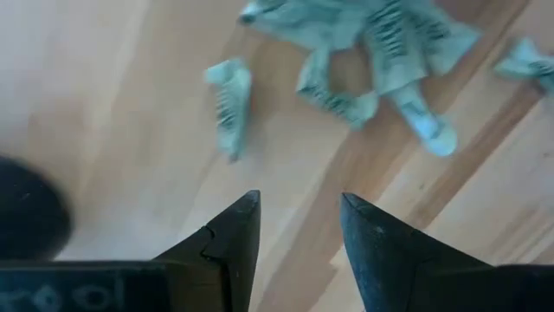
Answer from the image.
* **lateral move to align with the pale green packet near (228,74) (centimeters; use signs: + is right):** -3.8
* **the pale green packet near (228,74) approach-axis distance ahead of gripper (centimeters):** 6.3
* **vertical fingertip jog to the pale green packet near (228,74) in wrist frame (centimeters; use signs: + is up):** 4.6
